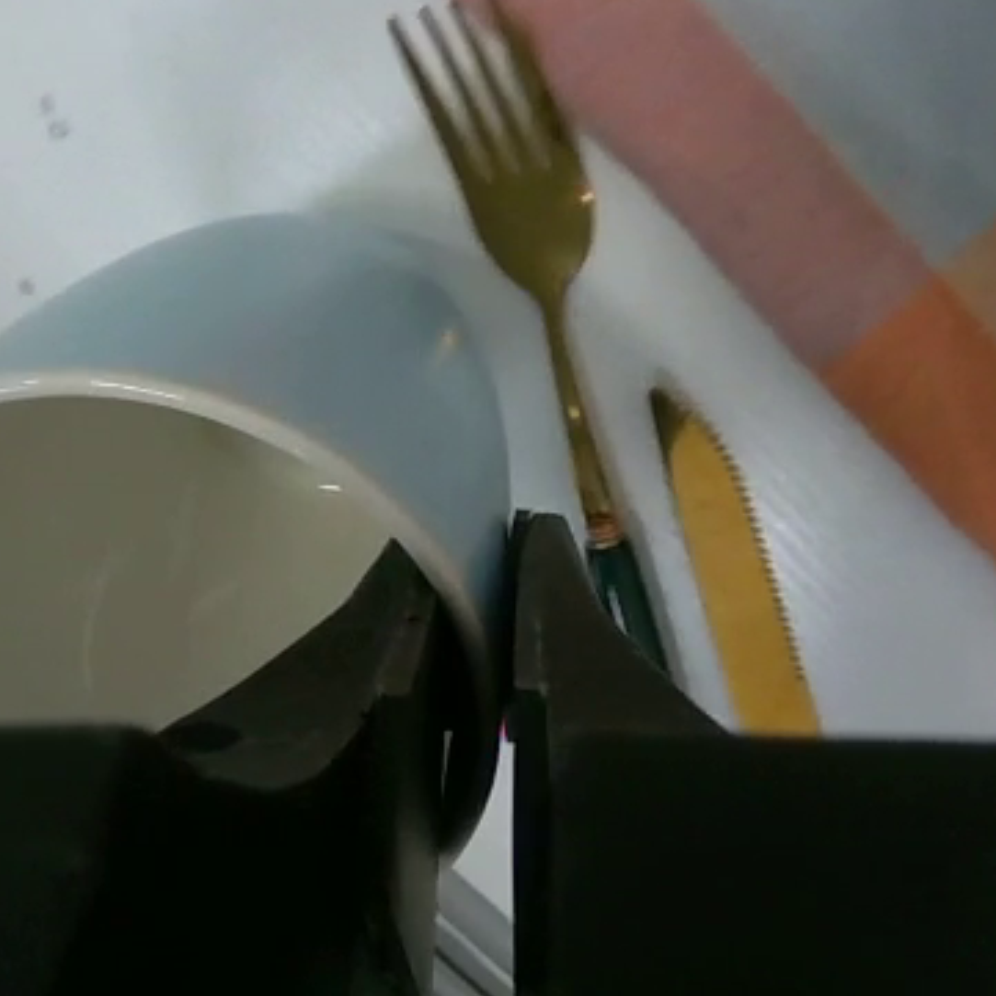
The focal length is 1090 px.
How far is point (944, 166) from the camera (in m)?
0.177
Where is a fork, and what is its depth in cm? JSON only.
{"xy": [503, 136], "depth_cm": 19.8}
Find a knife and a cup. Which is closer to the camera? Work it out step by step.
Knife: at (749, 624), depth ≈ 22.3 cm
Cup: at (150, 486), depth ≈ 18.2 cm
Comparison: 18.2 < 22.3
Closer to the camera: cup
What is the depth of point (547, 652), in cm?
9.4
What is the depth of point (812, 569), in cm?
21.6
